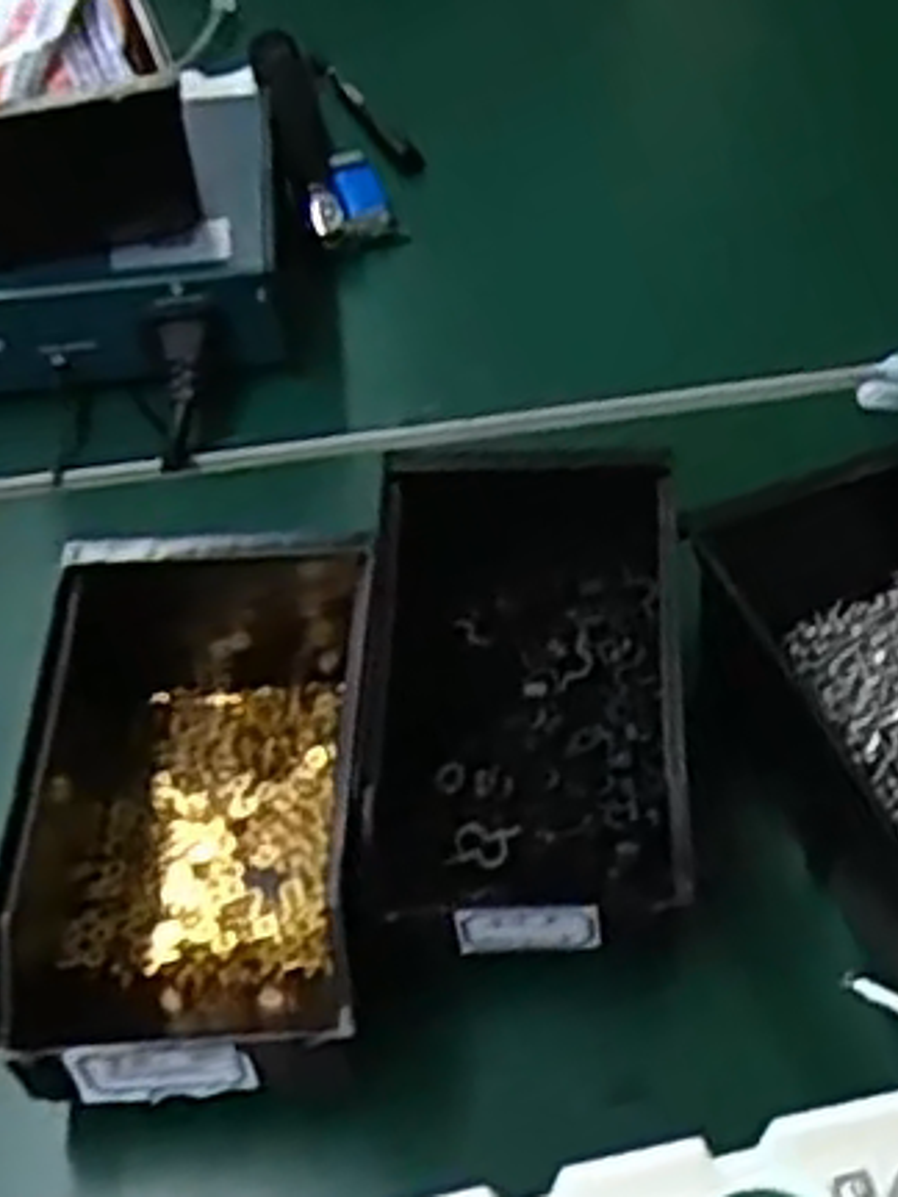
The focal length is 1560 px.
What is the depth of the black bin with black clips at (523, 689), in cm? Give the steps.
Edge pixels: (536, 454), (536, 915)
Actual size ≈ 15.5 cm
Apparent size = 915 - 454 = 461 px
Distance = focal length * actual size / apparent size = 1560 * 15.5 / 461 = 52.5 cm
